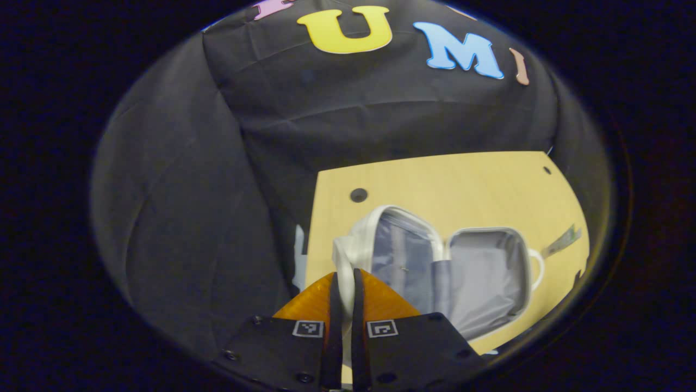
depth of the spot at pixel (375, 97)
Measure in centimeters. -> 63.0 cm
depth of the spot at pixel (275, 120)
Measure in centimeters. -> 74.9 cm
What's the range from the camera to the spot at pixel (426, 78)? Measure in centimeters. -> 51.7 cm
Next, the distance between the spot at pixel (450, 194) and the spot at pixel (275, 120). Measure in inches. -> 34.3 in
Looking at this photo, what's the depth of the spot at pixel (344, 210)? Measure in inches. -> 22.8 in
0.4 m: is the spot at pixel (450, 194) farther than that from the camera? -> Yes
